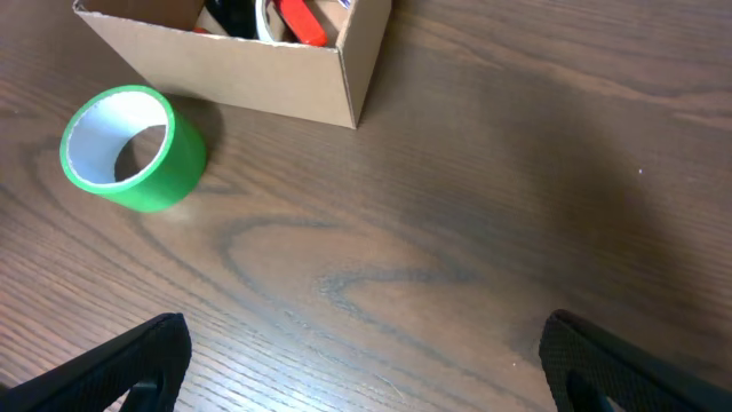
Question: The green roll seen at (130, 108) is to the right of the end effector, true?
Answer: No.

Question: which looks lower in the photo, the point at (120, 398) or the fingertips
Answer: The point at (120, 398).

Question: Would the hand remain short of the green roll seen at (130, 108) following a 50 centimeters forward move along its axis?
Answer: No.

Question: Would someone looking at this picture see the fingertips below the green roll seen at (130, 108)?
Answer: Yes.

